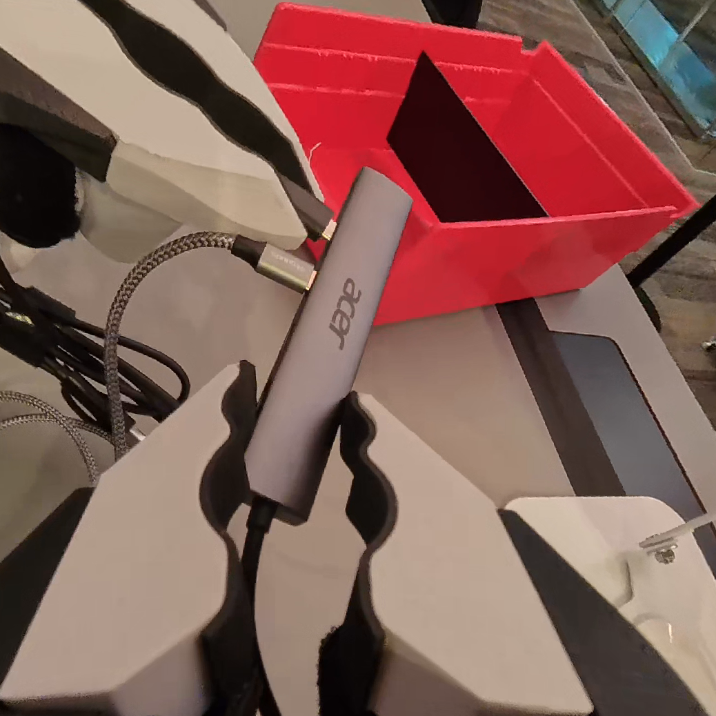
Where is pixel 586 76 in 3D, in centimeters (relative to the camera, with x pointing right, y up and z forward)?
(110.8, 137.2, 324.8)

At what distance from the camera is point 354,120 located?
0.51 meters

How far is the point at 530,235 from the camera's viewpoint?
0.38 metres

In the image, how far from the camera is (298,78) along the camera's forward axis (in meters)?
0.45

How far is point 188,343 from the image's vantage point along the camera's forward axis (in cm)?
33.5

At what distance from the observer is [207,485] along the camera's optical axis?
0.299 feet

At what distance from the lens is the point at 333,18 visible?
437 millimetres

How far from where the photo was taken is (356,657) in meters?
0.07

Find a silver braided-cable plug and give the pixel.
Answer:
(283, 266)

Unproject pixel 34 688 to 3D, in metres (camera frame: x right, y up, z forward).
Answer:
(-0.037, -0.038, 0.055)

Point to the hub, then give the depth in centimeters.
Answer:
(339, 308), 15.7 centimeters

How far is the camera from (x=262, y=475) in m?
0.12
